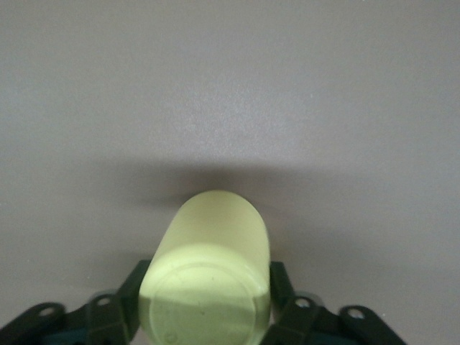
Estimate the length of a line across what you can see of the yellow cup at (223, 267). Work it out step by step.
Actual span ≈ 5.4 cm
Edge pixels: (149, 267), (268, 267)
Apparent span = 268 - 149 = 119 px
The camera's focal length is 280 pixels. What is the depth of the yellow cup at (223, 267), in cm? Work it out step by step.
Depth = focal length * actual span / apparent span = 280 * 5.4 / 119 = 12.7 cm
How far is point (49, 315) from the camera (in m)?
0.103
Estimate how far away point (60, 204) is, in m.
0.195
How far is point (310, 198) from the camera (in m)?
0.192
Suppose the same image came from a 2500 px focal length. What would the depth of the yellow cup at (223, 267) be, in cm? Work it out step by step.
Depth = focal length * actual span / apparent span = 2500 * 5.4 / 119 = 113.4 cm
